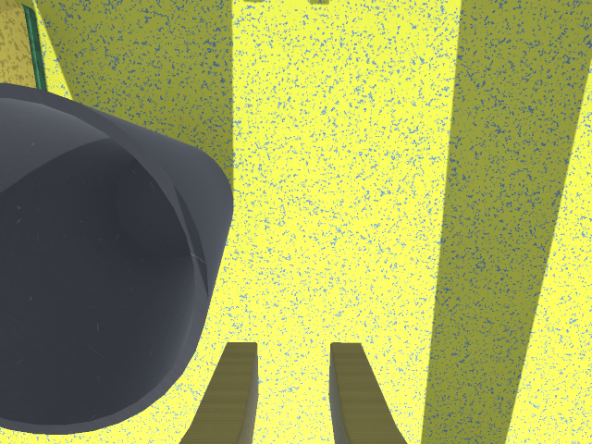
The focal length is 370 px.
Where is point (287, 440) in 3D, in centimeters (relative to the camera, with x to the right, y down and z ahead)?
(-0.5, 12.9, 21.7)

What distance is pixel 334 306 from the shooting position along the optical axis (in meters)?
0.197

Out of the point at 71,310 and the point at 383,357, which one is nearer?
the point at 71,310

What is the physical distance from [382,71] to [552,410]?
0.209 m

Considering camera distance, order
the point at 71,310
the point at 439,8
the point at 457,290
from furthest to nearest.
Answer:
the point at 457,290
the point at 439,8
the point at 71,310

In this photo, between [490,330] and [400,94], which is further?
[490,330]

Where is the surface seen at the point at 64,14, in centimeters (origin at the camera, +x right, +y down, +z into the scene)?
(-10.6, -9.5, 16.7)

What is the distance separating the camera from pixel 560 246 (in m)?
0.186

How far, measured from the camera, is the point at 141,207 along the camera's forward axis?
0.599 feet

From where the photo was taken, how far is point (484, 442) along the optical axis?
214 mm

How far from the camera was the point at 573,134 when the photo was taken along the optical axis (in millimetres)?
174

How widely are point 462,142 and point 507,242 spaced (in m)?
0.057

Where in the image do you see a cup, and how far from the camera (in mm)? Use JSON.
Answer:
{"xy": [99, 262], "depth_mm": 160}

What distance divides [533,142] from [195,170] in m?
0.159

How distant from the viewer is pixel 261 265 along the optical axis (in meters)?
0.192

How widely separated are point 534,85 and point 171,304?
0.612 feet

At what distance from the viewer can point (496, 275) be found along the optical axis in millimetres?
191

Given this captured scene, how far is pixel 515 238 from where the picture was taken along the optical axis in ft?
0.610
